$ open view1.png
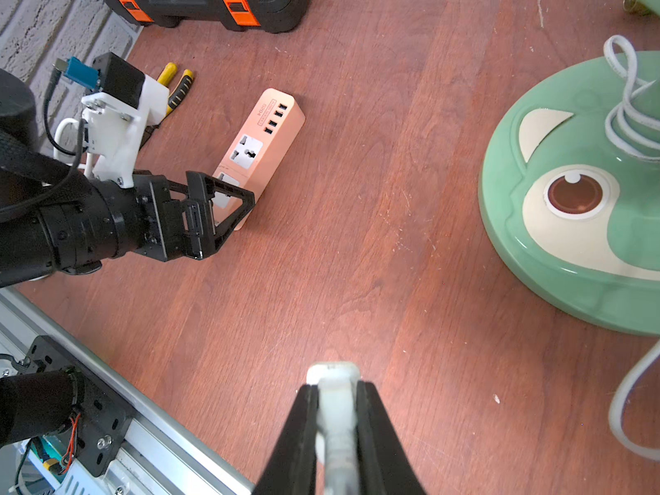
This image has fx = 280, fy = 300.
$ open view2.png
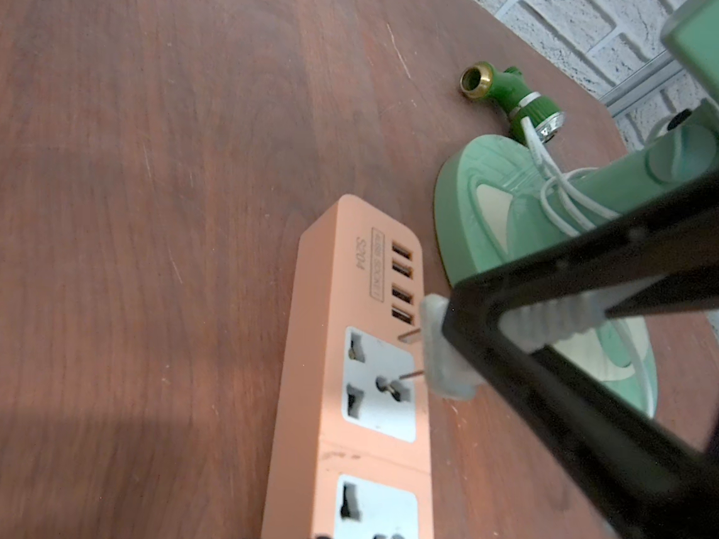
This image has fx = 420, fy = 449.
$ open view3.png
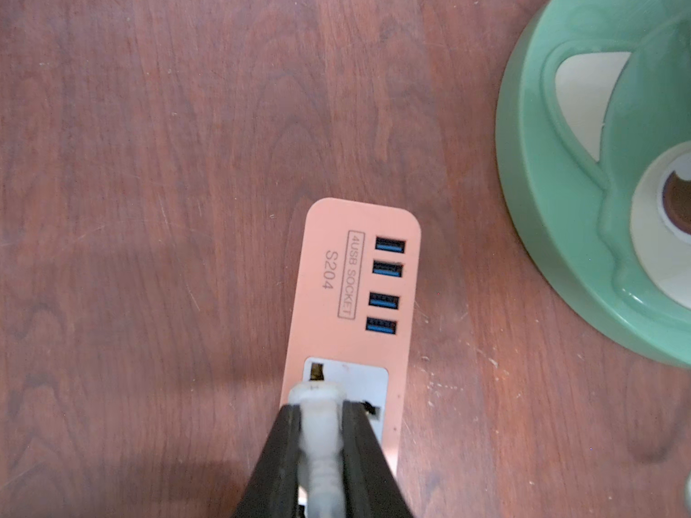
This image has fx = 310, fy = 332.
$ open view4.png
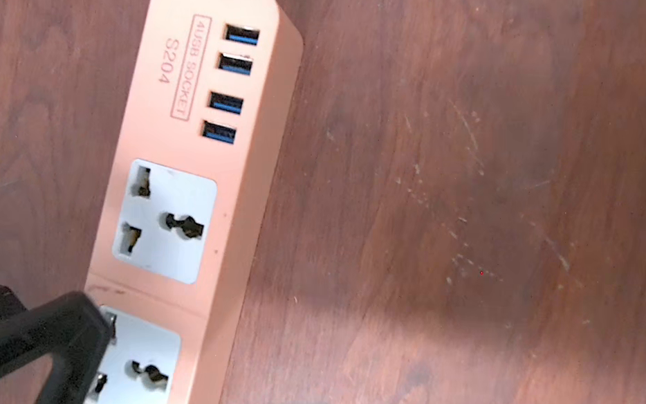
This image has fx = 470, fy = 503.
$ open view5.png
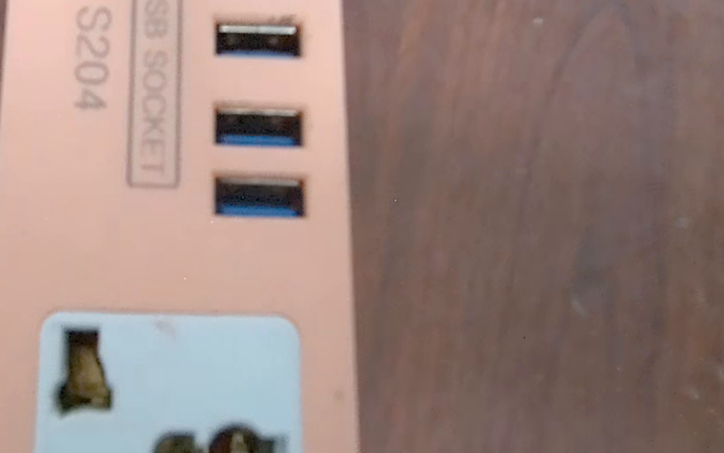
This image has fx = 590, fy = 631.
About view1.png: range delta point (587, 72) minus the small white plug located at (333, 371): 14.0 centimetres
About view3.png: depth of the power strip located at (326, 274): 16.1 centimetres
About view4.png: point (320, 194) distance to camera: 17.9 centimetres
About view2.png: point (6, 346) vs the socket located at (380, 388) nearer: Point (6, 346)
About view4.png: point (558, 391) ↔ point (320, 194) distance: 10.4 centimetres
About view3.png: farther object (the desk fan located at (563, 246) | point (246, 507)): The desk fan located at (563, 246)
